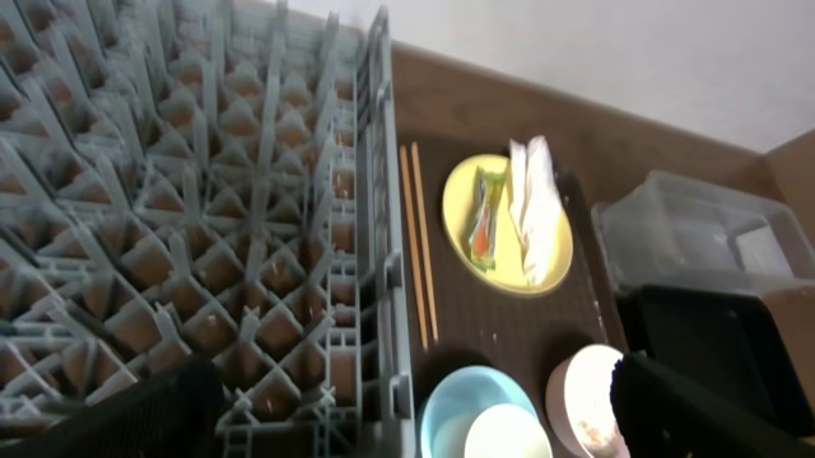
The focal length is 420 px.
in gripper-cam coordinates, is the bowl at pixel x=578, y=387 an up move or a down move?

down

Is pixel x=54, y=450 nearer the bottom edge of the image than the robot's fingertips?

yes

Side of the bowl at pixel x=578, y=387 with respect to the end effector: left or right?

right

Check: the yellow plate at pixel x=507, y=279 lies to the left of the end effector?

no

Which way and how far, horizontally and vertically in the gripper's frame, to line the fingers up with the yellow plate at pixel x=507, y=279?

11.3 cm right, then 19.4 cm down

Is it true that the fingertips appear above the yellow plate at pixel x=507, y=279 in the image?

no

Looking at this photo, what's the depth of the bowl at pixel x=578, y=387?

44.2 cm

